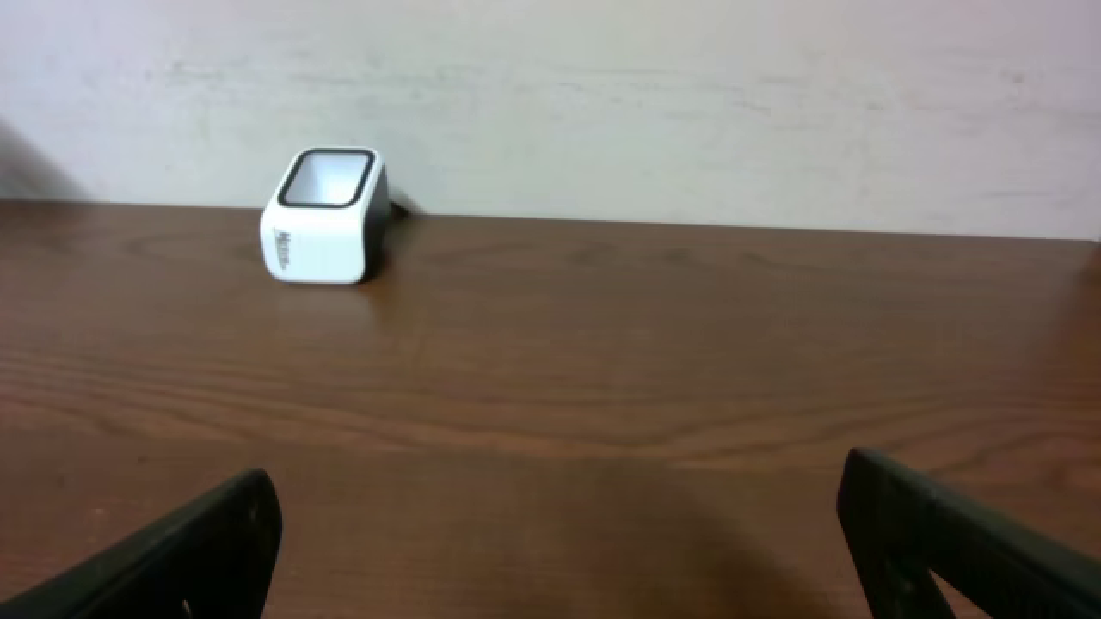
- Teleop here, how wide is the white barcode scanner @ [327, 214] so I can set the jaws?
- 10.7 centimeters.
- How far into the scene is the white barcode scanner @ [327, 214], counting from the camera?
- 46.0 centimeters.
